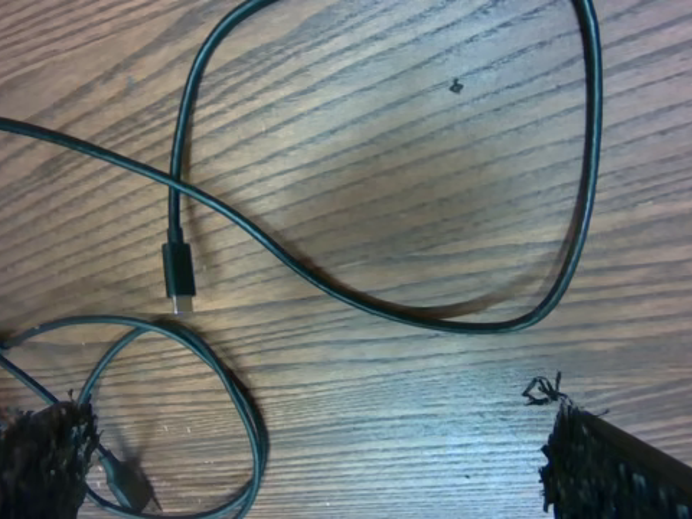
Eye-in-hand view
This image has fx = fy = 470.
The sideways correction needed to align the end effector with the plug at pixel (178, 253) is 0.065 m to the left.
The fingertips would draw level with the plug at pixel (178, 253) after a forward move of 0.113 m.
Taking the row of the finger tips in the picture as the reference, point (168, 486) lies below it.
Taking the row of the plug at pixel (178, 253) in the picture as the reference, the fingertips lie below it.
